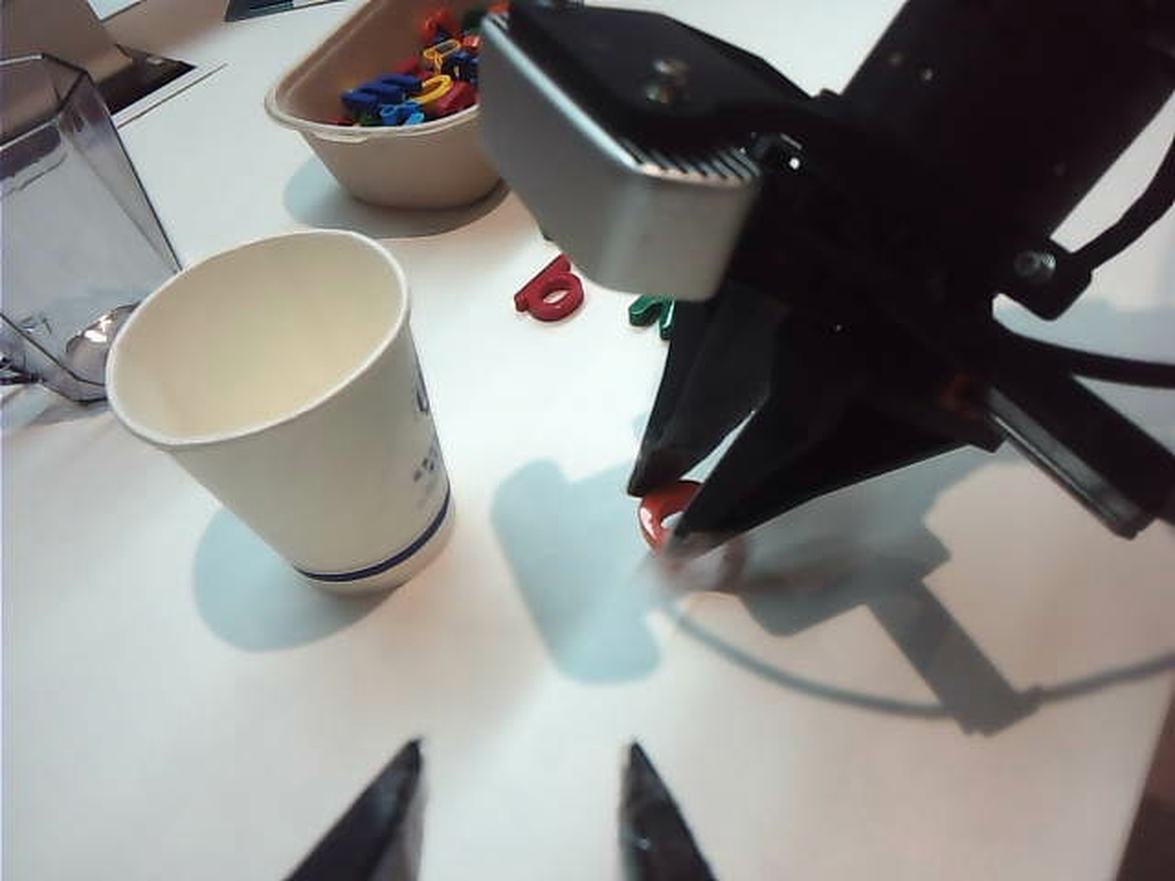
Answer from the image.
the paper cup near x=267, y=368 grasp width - 62 millimeters
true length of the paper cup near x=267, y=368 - 92 millimeters
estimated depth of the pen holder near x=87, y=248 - 278 millimeters
